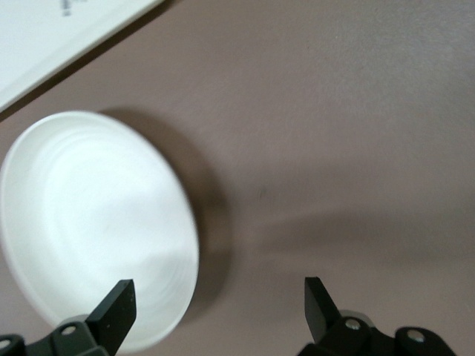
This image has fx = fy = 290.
fingertip offset to the plate at (x=96, y=214):
Left: 11.5cm, then up: 1.7cm, then forward: 9.5cm
